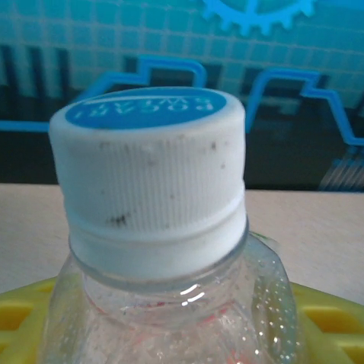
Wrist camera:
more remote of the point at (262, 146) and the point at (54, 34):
the point at (262, 146)
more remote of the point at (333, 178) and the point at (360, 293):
the point at (333, 178)
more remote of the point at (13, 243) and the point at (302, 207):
the point at (302, 207)
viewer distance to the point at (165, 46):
484 millimeters
